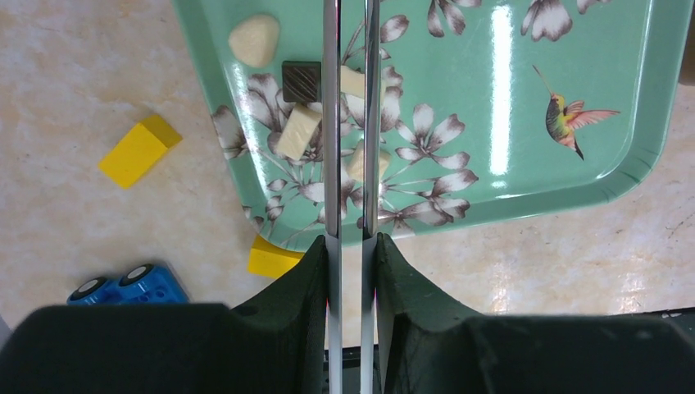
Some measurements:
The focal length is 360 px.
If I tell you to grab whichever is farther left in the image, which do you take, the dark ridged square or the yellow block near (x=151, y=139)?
The yellow block.
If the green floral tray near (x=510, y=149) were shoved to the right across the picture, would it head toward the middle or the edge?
The edge.
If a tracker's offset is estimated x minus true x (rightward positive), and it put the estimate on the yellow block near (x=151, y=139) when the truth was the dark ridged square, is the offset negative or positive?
Negative.
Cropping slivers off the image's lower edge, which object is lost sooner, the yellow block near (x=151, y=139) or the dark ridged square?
The yellow block.
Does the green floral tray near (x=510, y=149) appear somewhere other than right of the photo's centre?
No.
